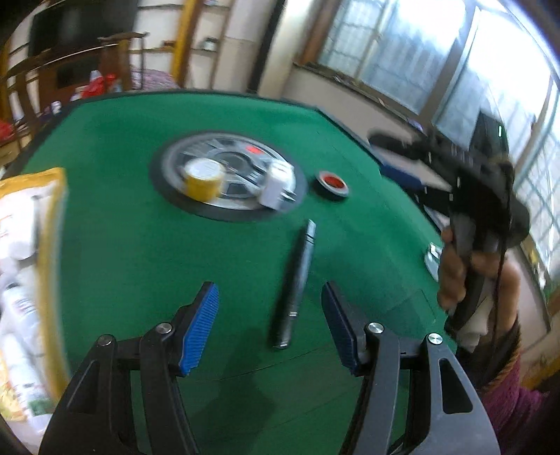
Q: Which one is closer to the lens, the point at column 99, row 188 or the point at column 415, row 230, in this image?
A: The point at column 99, row 188 sits closer.
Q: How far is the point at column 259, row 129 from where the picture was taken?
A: Its depth is about 40.8 centimetres.
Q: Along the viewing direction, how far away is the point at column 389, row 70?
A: Looks like 105.1 centimetres.
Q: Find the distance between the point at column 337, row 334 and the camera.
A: It's about 8.2 centimetres away.
